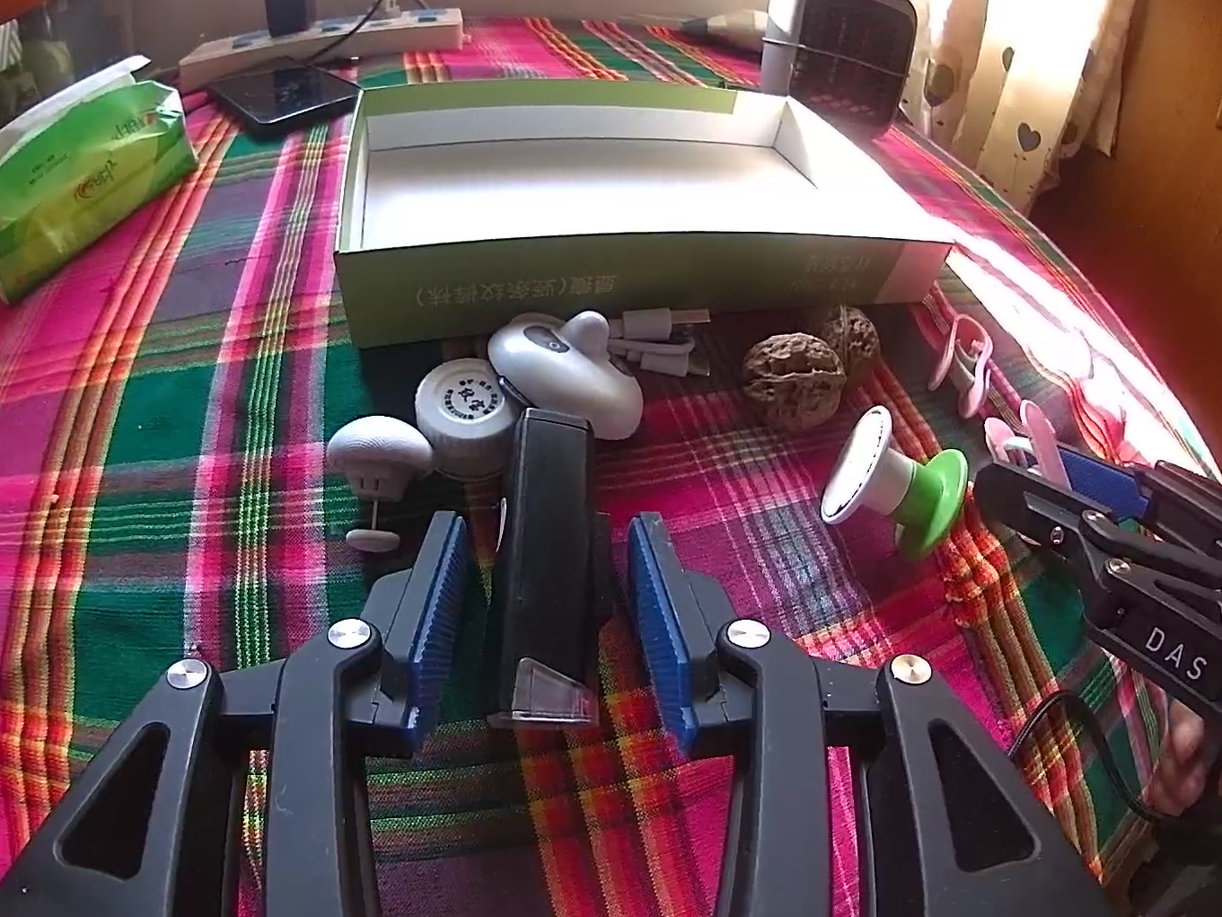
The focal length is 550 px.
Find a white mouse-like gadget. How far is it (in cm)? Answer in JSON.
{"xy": [566, 375], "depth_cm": 13.4}
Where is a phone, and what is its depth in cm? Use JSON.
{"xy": [283, 92], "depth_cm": 29.8}
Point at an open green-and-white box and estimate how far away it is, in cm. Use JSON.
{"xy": [619, 281], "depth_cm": 16.5}
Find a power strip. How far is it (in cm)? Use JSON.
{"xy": [318, 37], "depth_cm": 36.2}
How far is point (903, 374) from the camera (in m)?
0.182
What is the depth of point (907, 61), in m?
0.293
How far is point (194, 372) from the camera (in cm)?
15.6
